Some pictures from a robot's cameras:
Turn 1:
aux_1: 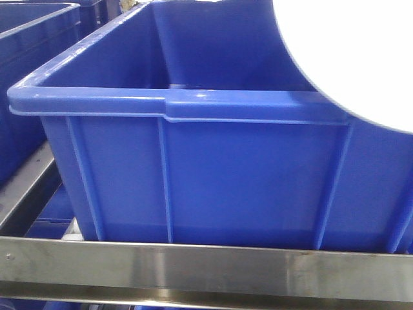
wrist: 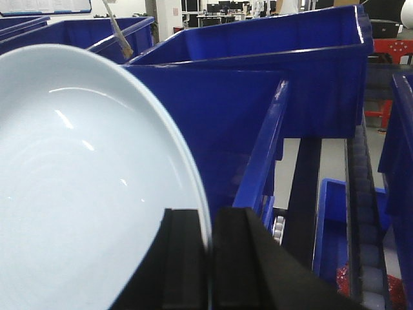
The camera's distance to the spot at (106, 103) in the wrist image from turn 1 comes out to 15 cm.
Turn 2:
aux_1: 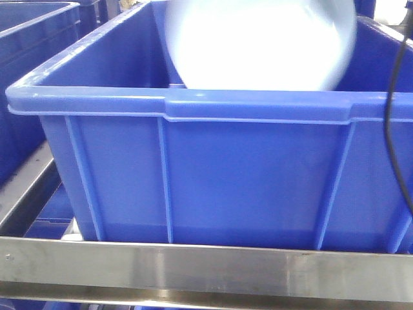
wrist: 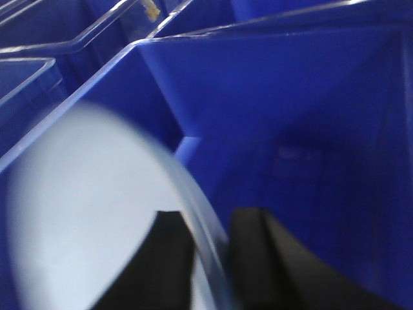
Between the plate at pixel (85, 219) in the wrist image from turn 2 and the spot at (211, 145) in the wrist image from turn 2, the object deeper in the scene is the spot at (211, 145) in the wrist image from turn 2.
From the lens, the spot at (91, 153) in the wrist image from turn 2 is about 18 cm away.
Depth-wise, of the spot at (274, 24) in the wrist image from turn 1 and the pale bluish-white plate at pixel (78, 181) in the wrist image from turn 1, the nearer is the pale bluish-white plate at pixel (78, 181) in the wrist image from turn 1.
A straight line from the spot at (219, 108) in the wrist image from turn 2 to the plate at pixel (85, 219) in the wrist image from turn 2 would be 32 cm long.
